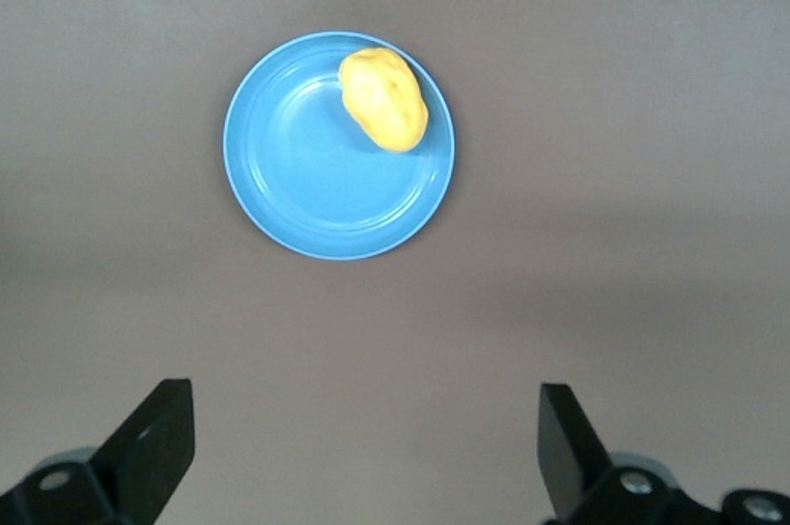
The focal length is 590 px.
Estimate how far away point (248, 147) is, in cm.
51.8
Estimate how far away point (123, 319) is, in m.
0.553
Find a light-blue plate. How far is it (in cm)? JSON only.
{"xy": [338, 198], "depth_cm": 53.1}
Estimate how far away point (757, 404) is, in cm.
58.0
